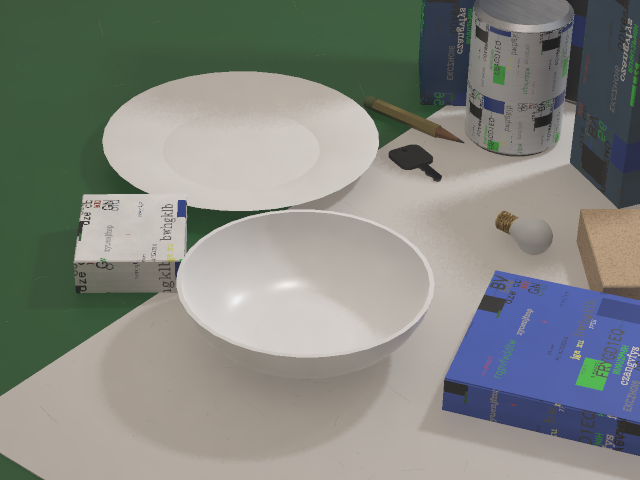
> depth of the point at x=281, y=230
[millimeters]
1148 mm
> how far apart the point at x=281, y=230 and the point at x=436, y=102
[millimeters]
265 mm
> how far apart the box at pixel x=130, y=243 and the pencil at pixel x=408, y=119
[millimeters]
283 mm
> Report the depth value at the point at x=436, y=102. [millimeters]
1362 mm
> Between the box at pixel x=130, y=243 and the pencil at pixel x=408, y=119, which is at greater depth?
the pencil
